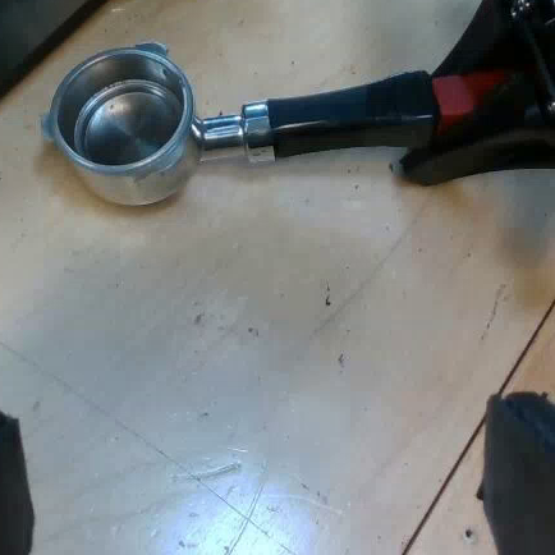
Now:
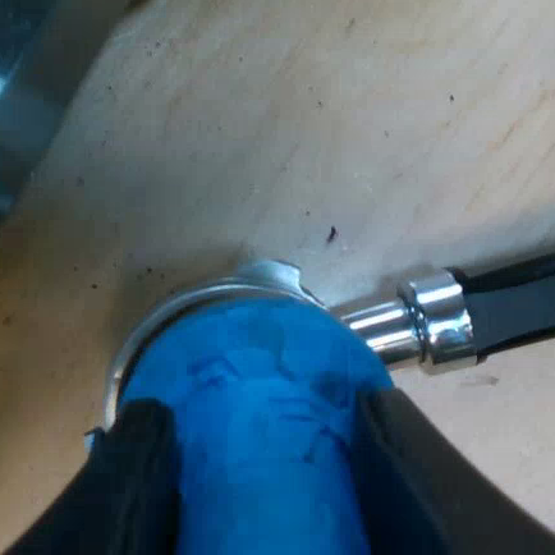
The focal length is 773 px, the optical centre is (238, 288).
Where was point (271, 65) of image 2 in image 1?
[195, 34]
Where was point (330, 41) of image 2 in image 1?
[229, 29]
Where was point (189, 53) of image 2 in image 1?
[152, 22]
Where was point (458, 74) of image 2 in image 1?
[297, 53]
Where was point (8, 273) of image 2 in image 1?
[33, 104]
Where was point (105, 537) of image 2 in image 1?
on the gripper
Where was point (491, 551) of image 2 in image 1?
on the gripper
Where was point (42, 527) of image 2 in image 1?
on the gripper
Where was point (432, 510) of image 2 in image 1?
on the gripper
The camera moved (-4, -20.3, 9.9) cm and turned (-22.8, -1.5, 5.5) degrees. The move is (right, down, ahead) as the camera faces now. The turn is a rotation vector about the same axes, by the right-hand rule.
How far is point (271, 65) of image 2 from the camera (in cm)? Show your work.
Match in image 1: (195, 34)
Lens distortion: small
With the camera's turn undone = (195, 34) rotated by (22.8, 1.5, -5.5) degrees = (159, -376)
Parallax in y = -376 − 65 = -441 px
Pixels from centre = -376 − 288 = -664 px
Depth = (focal length × move down − pixels from centre × move ahead) / parallax = (773 × (-20.3) − (-664) × 9.9) / (-441) = (-15691.9 − (-6573.6)) / (-441) = -9118.3 / (-441) = 20.7 cm
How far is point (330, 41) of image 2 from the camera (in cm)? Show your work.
Match in image 1: (229, 29)
Lens distortion: small
With the camera's turn undone = (229, 29) rotated by (22.8, 1.5, -5.5) degrees = (201, -389)
Parallax in y = -389 − 41 = -430 px
Pixels from centre = -389 − 288 = -677 px
Depth = (focal length × move down − pixels from centre × move ahead) / parallax = (773 × (-20.3) − (-677) × 9.9) / (-430) = (-15691.9 − (-6702.3)) / (-430) = -8989.6 / (-430) = 20.9 cm
